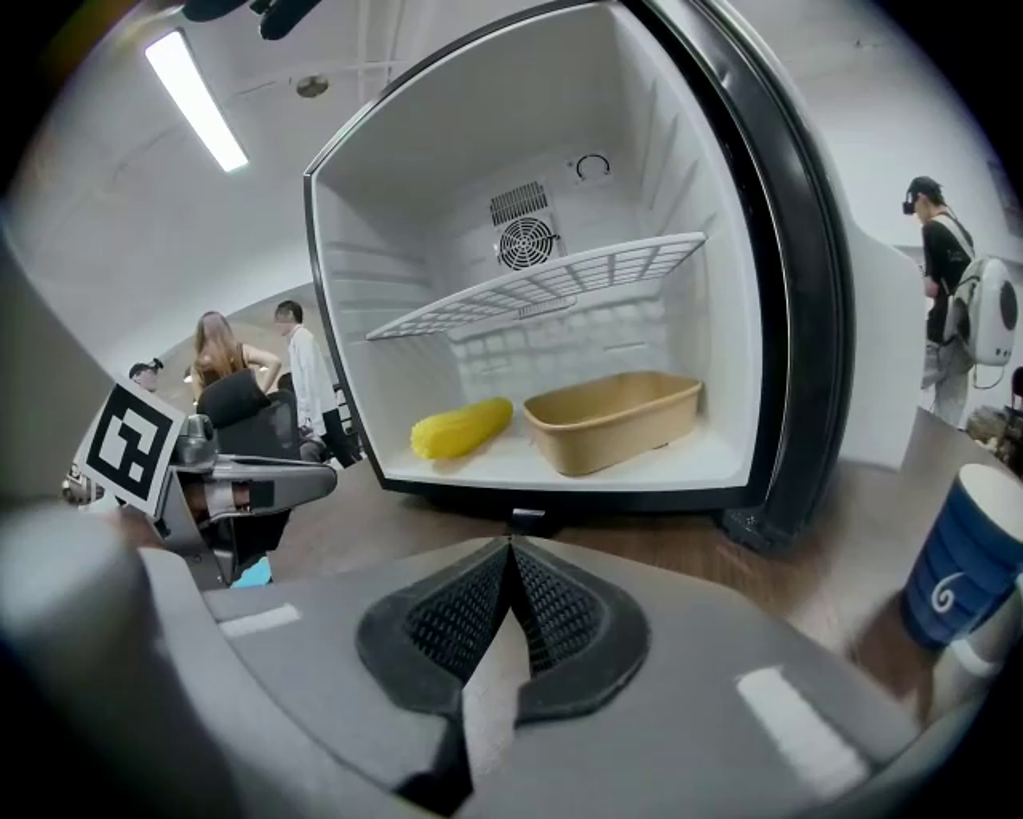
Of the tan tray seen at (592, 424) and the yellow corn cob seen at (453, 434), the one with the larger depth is the yellow corn cob.
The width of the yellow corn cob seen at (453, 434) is 5.1 cm.
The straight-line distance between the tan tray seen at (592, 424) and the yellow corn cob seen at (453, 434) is 15.5 cm.
